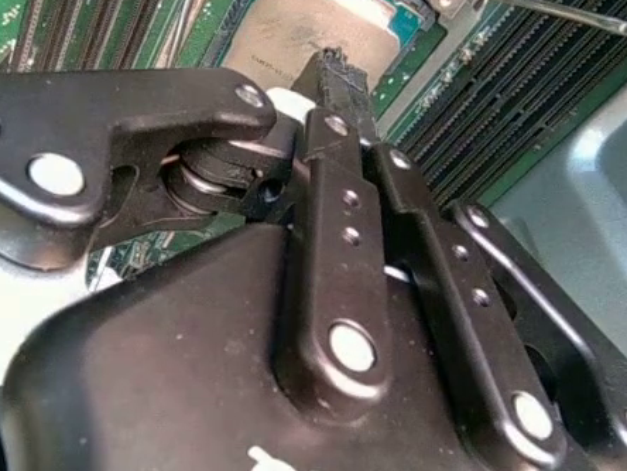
**Question:** Could you figure out which of the spot at 2,40 and the spot at 2,279 is farther away?
**Answer:** the spot at 2,40

**Question:** What's the depth of the spot at 373,275 in this frame?
**Answer:** roughly 7.6 centimeters

**Question:** Distance from camera to the spot at 610,98: does it exceed 7.6 centimeters?
**Answer:** yep

**Question:** Can you estimate how far the spot at 620,91 is from the spot at 205,163?
**Answer:** roughly 14.8 centimeters

**Question:** Is the camera more than 40 centimeters away from the spot at 620,91?
**Answer:** nope

**Question:** Identify the one closer to the camera: the spot at 95,31 or the spot at 205,163.
**Answer:** the spot at 205,163

